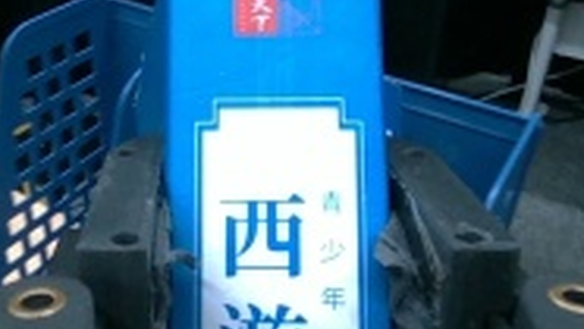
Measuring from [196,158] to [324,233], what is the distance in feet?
0.064

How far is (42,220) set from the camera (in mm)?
411

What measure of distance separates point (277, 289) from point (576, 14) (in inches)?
77.08

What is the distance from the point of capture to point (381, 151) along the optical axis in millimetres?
91

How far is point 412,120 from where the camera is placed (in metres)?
0.337

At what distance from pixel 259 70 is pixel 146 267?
3.1 cm

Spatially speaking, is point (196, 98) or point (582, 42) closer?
point (196, 98)

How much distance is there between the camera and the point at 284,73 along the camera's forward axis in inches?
3.55

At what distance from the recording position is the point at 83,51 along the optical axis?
393 millimetres

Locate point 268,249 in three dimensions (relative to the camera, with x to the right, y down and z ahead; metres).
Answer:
(-0.003, 0.011, 0.089)

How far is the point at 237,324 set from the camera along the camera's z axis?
0.089 meters

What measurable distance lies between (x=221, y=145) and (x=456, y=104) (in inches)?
9.80

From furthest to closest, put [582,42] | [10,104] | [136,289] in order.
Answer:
[582,42]
[10,104]
[136,289]

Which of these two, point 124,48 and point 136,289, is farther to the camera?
point 124,48

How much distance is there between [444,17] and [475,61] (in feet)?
1.320

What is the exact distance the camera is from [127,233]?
3.02 inches

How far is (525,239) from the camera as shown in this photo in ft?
5.475

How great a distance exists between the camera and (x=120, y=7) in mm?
393

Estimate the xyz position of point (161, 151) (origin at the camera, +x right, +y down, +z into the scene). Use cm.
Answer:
(-1.9, -0.2, 9.8)

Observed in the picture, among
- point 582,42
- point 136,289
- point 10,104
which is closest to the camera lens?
point 136,289

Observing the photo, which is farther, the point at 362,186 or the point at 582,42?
the point at 582,42

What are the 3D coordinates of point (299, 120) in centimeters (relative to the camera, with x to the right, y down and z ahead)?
(0.1, -0.6, 9.0)

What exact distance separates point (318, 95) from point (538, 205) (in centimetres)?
179.5
